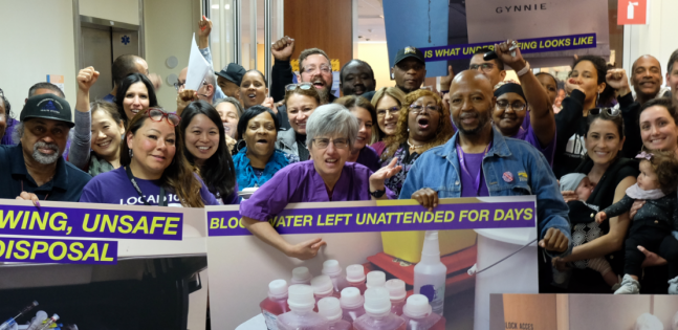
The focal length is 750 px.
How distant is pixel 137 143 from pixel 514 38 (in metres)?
1.66

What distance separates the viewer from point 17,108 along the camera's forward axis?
23.0 feet

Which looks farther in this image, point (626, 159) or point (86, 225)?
point (626, 159)

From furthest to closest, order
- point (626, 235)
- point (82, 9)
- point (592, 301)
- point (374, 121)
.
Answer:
point (82, 9)
point (374, 121)
point (626, 235)
point (592, 301)

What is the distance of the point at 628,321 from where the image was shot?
94.4 inches

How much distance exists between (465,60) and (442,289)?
118cm

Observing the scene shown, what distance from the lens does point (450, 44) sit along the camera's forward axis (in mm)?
3371

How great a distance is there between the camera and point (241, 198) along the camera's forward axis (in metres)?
3.45

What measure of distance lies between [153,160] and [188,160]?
0.35m

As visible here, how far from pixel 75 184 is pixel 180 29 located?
22.8 ft

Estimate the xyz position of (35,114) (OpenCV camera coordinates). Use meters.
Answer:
(-1.29, -0.21, 3.33)

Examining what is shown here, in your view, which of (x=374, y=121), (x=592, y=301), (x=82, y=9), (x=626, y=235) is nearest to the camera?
(x=592, y=301)

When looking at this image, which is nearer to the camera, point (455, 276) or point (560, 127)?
point (455, 276)

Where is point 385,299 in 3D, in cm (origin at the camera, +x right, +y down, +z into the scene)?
(17, 48, 269)

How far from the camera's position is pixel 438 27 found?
3376 millimetres

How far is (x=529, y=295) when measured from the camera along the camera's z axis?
95.3 inches

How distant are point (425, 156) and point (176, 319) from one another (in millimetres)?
1169

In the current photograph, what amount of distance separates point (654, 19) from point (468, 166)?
615cm

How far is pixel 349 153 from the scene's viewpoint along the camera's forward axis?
9.67 feet

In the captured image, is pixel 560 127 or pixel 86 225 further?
pixel 560 127

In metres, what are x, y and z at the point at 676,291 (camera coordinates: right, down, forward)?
(1.36, 0.51, 2.93)

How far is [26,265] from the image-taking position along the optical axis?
8.99 ft

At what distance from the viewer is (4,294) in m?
2.74
